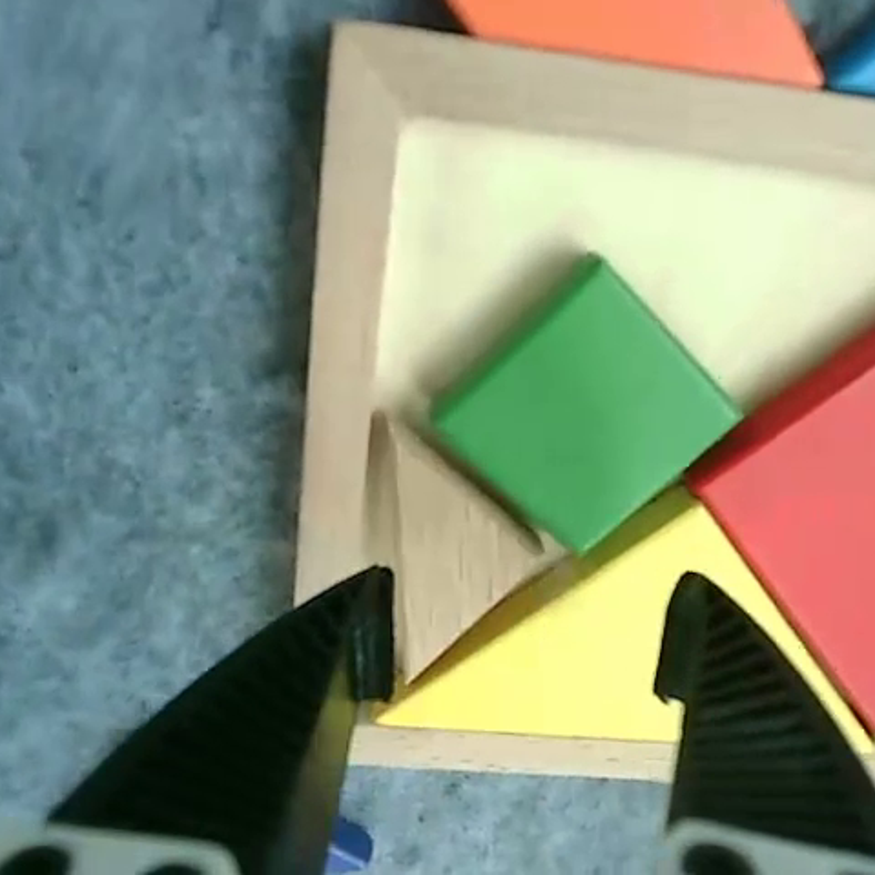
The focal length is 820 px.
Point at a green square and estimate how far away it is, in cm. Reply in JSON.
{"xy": [591, 411], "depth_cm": 12.6}
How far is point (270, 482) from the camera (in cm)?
13.8
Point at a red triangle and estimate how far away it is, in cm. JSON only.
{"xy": [841, 491], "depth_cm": 13.5}
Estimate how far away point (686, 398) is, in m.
0.127
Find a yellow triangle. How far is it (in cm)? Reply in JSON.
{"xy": [562, 660], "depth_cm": 14.4}
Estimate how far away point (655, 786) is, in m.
0.169
